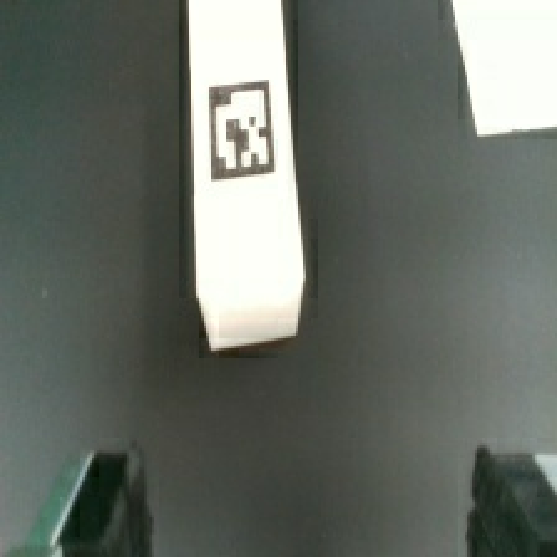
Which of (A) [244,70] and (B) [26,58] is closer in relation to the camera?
(A) [244,70]

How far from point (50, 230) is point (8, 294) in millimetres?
19

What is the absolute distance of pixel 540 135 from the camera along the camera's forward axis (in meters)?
0.163

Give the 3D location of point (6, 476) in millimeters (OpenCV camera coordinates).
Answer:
(-93, 38, 132)

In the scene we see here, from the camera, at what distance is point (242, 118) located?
12.8cm

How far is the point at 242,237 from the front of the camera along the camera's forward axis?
0.391 feet

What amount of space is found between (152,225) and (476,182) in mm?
128

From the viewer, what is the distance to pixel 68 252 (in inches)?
5.84

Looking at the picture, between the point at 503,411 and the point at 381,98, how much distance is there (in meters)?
0.082

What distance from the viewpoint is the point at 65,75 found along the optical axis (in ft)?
0.535

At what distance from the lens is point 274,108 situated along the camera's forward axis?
0.128 metres

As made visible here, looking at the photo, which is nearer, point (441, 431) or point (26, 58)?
point (441, 431)

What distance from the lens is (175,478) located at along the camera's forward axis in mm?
133

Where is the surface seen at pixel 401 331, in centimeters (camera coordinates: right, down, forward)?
(4.4, 1.2, 14.5)

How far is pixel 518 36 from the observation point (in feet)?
0.563

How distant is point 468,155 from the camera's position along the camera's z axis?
16.0 centimetres

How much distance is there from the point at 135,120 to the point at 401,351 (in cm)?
11.6

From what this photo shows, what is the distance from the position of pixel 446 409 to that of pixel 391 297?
29 millimetres

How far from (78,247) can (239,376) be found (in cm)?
6.8

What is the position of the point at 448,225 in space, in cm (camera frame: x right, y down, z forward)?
(6.5, -1.1, 15.4)
